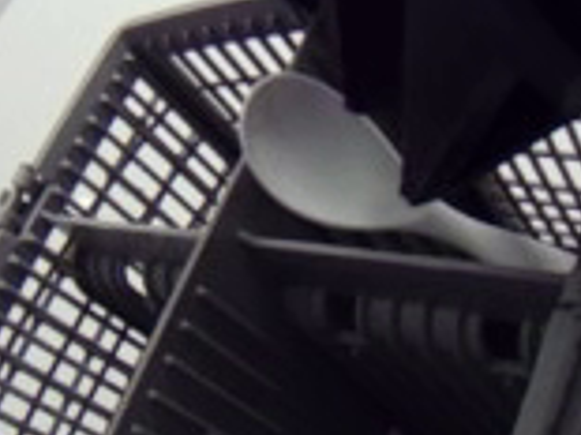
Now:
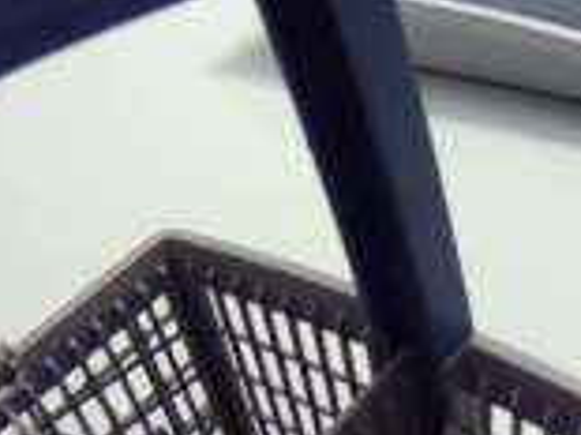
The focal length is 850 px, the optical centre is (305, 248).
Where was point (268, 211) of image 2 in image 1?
out of view
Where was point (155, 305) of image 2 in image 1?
moved
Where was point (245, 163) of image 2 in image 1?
out of view
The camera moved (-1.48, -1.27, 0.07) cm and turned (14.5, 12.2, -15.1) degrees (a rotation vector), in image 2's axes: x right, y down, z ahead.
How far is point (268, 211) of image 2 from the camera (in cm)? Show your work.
Same point in image 1: out of view, so can't triangulate
Depth ~ 40.7 cm
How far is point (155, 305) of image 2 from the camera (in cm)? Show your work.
Same point in image 1: it moved, so can't triangulate
Depth ~ 21.0 cm
